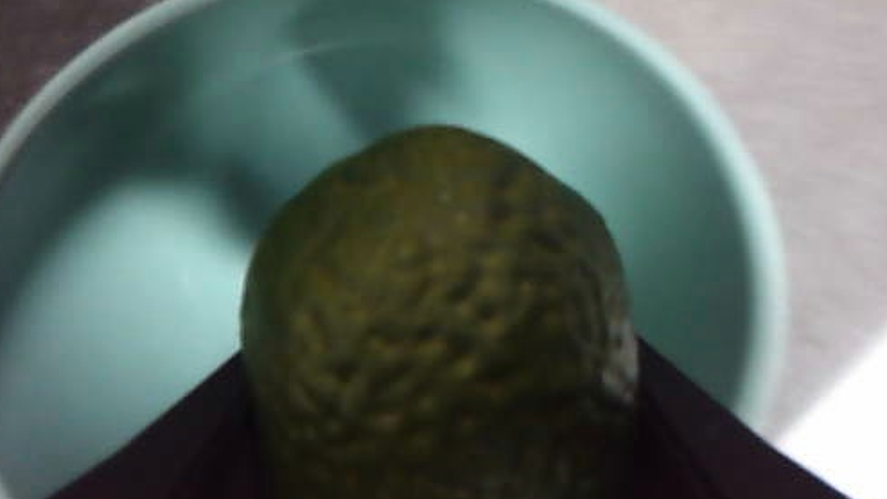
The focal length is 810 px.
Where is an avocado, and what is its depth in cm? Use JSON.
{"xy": [439, 336], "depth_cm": 7.7}
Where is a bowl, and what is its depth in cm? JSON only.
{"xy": [115, 214], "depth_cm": 15.6}
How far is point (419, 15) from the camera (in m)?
0.161
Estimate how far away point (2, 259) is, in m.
0.140
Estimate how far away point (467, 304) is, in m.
0.078
